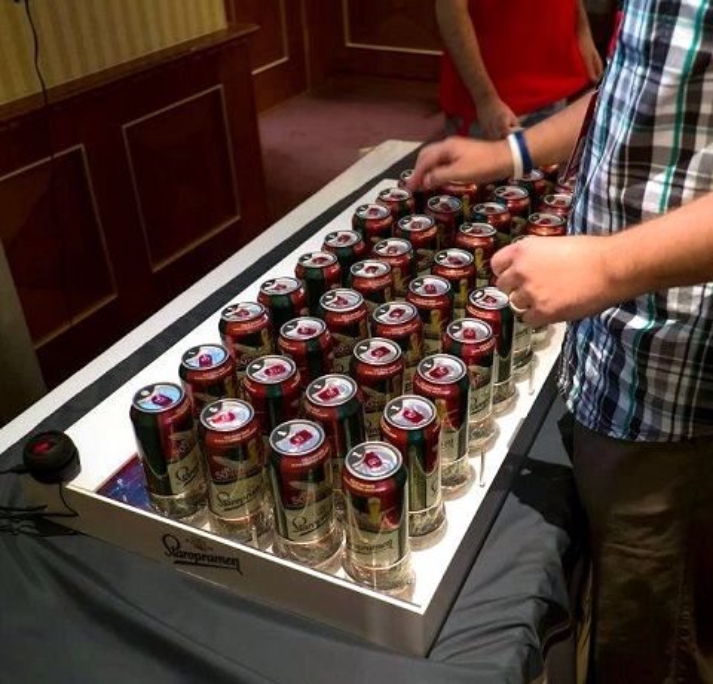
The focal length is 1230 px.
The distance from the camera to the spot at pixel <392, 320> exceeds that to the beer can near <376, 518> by twenty-five centimetres.
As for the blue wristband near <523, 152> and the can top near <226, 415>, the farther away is the blue wristband.
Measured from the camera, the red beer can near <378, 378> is one hundred forty centimetres away.
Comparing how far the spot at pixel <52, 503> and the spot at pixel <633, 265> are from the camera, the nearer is the spot at pixel <633, 265>.
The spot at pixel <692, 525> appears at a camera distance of one hundred forty centimetres.
